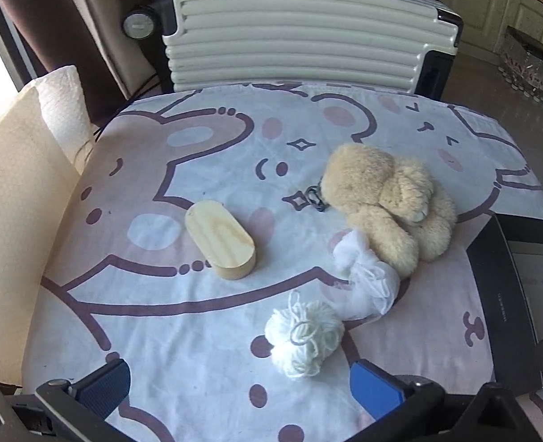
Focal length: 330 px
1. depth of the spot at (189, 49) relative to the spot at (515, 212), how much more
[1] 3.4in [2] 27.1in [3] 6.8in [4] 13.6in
1
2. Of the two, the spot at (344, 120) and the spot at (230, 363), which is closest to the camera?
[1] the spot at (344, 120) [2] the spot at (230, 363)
2
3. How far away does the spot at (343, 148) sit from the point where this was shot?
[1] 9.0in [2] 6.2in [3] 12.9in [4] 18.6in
3
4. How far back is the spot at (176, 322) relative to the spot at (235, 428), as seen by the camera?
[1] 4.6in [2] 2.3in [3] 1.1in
2
